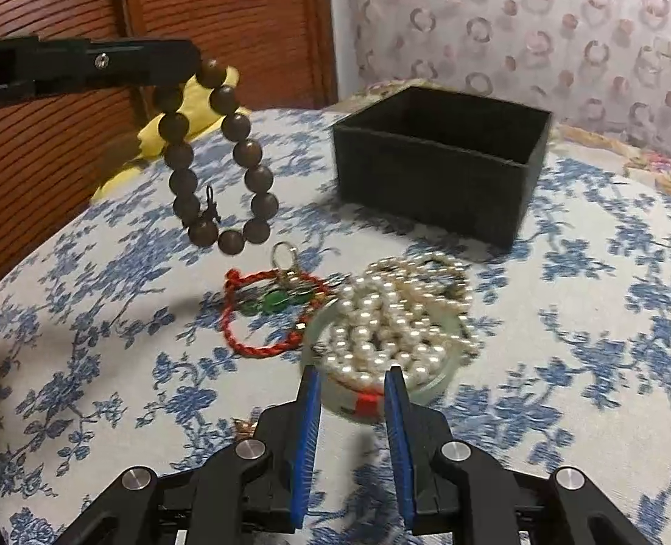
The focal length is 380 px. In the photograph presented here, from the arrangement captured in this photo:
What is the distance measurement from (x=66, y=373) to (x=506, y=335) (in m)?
0.241

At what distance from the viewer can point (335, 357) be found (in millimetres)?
155

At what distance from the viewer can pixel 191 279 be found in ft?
0.724

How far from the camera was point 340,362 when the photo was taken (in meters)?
0.153

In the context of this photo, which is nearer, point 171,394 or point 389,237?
point 171,394

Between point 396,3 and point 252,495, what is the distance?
2329mm

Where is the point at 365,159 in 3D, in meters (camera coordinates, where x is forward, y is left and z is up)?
(0.231, -0.019, 0.072)

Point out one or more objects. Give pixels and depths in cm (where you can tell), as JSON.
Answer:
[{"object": "red cord bracelet", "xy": [263, 320]}, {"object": "blue floral cloth", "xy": [629, 351], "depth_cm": 14.4}, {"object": "small gold trinket", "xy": [248, 427]}, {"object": "pale green bangle", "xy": [446, 375]}]

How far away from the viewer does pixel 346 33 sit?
198.6cm

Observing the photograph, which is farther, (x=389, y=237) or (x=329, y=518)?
(x=389, y=237)

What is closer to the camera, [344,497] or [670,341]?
[344,497]

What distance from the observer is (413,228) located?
0.234 metres

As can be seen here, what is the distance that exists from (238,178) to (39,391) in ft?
0.768

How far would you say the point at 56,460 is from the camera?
0.131m

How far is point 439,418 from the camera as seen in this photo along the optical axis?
9.3cm

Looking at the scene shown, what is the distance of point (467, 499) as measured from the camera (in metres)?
0.061

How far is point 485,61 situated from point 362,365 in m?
2.110

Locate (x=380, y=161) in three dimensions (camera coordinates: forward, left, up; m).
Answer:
(0.225, -0.028, 0.069)
